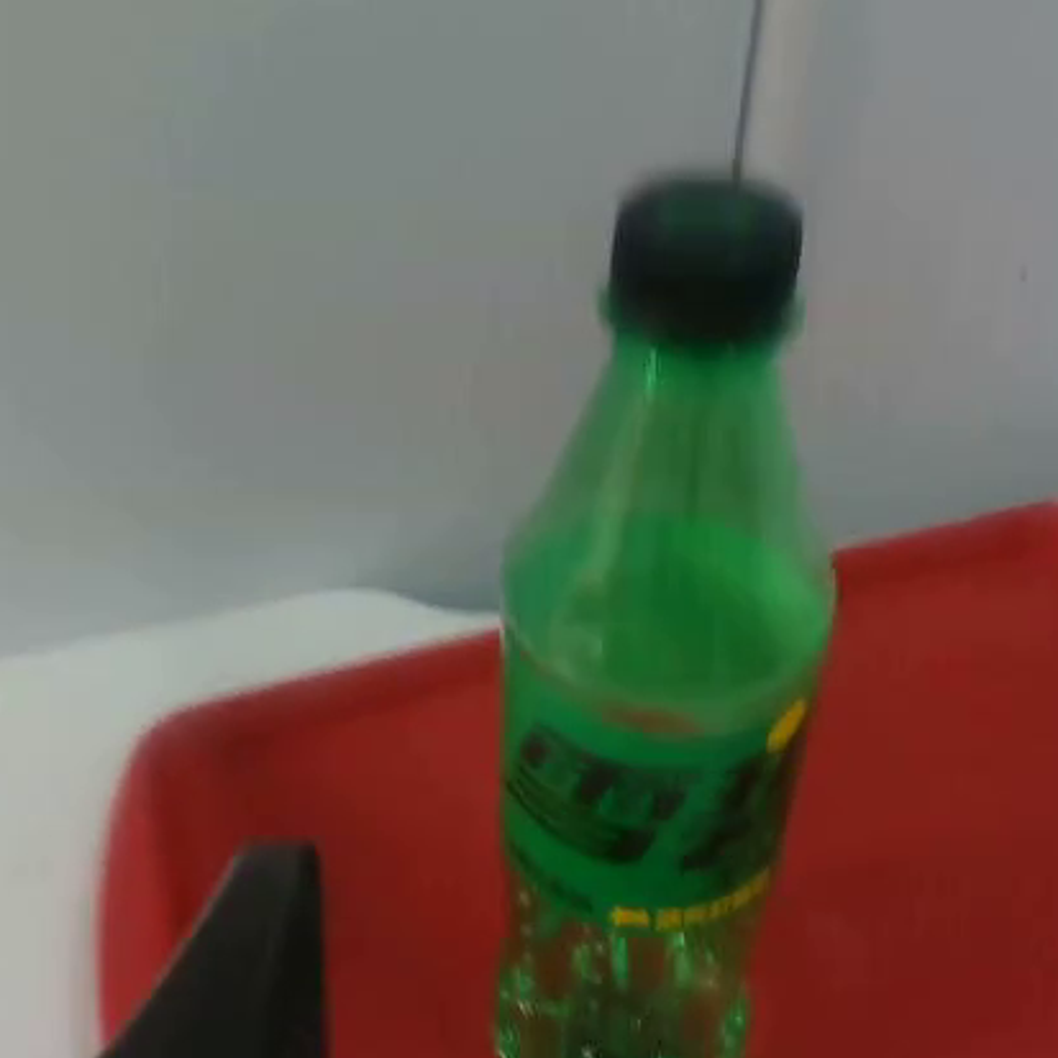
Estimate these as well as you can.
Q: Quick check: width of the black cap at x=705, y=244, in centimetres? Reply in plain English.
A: Width-wise, the black cap at x=705, y=244 comes in at 2.8 cm.
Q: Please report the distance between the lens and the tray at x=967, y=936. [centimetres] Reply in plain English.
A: Along the camera's viewing axis, the tray at x=967, y=936 is 43.4 cm out.
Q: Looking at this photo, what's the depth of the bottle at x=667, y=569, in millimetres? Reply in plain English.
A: In camera coordinates, the bottle at x=667, y=569 has a depth of 274 mm.
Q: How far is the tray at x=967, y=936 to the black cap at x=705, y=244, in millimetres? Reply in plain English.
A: The tray at x=967, y=936 and the black cap at x=705, y=244 are 276 mm apart.
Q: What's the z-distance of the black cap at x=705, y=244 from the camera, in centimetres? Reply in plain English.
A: In this image, the depth of the black cap at x=705, y=244 is roughly 23.7 cm.
